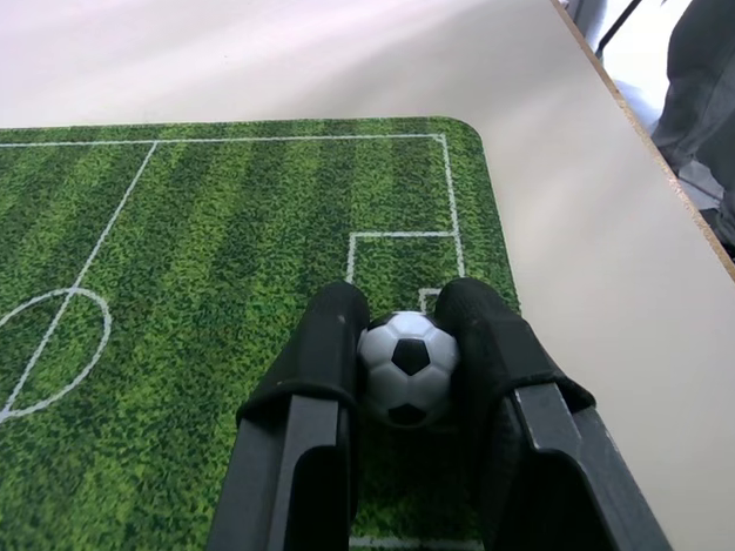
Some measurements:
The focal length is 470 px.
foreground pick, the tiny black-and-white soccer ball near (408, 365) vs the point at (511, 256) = tiny black-and-white soccer ball near (408, 365)
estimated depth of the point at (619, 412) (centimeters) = 9.8
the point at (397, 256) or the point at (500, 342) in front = point at (500, 342)
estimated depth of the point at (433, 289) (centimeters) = 11.9
